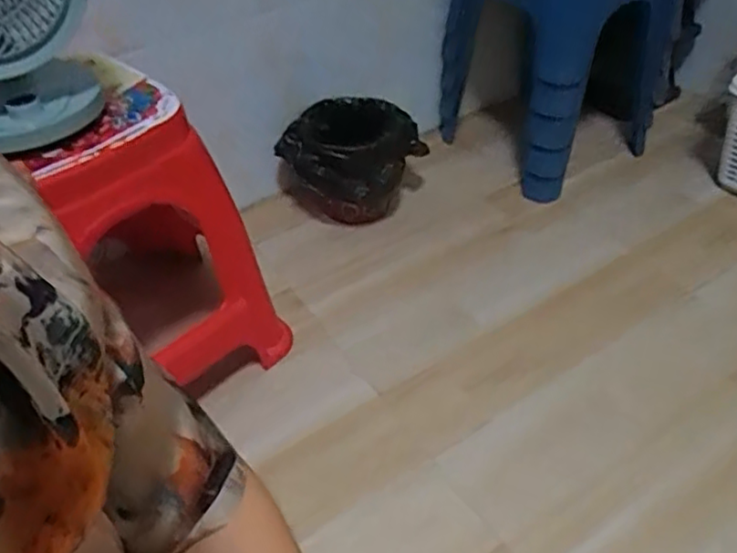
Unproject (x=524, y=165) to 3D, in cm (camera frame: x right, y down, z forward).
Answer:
(29.9, -21.2, 125.0)

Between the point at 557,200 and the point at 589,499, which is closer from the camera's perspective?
the point at 589,499

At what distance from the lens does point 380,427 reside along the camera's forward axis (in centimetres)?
94.6

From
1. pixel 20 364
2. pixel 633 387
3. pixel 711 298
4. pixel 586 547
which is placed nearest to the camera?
pixel 20 364

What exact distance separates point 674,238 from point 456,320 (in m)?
0.47

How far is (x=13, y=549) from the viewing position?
207 mm

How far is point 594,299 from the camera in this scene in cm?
112.8

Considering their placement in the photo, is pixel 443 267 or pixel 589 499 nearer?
pixel 589 499

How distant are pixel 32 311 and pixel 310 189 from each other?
1037mm

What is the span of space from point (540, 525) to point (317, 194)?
2.292 feet

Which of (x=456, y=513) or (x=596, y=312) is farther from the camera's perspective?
(x=596, y=312)

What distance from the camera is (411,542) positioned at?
0.86 meters

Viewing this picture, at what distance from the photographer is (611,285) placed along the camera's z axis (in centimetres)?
115.6

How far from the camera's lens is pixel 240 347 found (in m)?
1.04

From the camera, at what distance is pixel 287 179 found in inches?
50.70

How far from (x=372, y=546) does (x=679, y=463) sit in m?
0.45

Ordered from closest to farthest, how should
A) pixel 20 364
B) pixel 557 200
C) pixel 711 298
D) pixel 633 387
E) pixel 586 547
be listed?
pixel 20 364
pixel 586 547
pixel 633 387
pixel 711 298
pixel 557 200

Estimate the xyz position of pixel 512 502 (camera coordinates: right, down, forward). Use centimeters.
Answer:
(19.7, 31.0, 89.8)

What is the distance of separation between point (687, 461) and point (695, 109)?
2.746 feet

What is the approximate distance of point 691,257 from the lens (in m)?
1.20

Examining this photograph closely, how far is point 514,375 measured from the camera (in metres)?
1.00

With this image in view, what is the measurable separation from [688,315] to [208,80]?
36.74 inches

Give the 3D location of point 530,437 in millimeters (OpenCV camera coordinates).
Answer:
(230, 229, 928)
